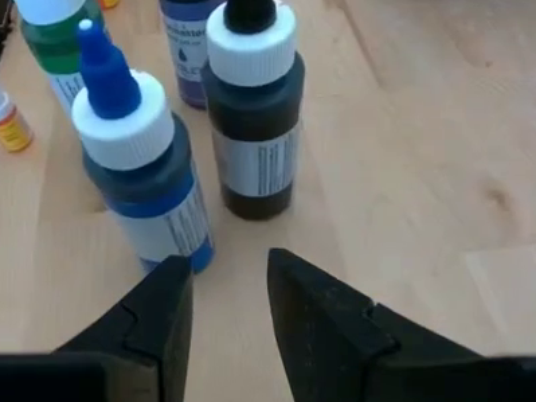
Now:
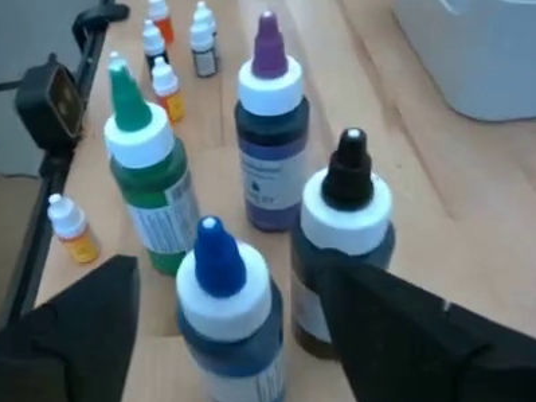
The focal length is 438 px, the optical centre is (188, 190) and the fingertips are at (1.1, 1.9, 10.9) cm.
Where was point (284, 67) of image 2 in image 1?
out of view
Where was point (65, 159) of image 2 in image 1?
out of view
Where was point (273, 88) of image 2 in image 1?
out of view
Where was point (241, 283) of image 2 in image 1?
[135, 102]
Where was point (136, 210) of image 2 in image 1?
[54, 78]
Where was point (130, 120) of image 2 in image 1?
out of view
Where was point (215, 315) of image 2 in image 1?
[110, 138]
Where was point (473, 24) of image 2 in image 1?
out of view
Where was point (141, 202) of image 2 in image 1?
[57, 67]
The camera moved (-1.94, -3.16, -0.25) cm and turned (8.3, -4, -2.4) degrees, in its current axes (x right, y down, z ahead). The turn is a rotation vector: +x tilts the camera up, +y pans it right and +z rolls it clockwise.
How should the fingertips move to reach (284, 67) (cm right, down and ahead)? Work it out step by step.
Same point in image 1: out of view, so can't triangulate
Depth by eye ≈ 18.0 cm
Right of the camera = (x − centre x) × depth ÷ focal length = (284 − 188) × 18.0 ÷ 438 = 3.9 cm
Down from the camera = (y − centre y) × depth ÷ focal length = (67 − 190) × 18.0 ÷ 438 = -5.1 cm
From the fingertips = (right, down, depth) − fingertips = (3.9, -5.1, 18.0) − (1.1, 1.9, 10.9) = (2.8, -7.0, 7.1) cm
Would closing now pinch that exact spot? no
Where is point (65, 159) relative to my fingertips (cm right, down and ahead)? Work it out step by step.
Same point in image 1: out of view, so can't triangulate
Depth by eye ≈ 32.0 cm
Right of the camera = (x − centre x) × depth ÷ focal length = (65 − 188) × 32.0 ÷ 438 = -9.0 cm
Down from the camera = (y − centre y) × depth ÷ focal length = (159 − 190) × 32.0 ÷ 438 = -2.3 cm
From the fingertips = (right, down, depth) − fingertips = (-9.0, -2.3, 32.0) − (1.1, 1.9, 10.9) = (-10.1, -4.2, 21.1) cm
Would closing now pinch that exact spot? no
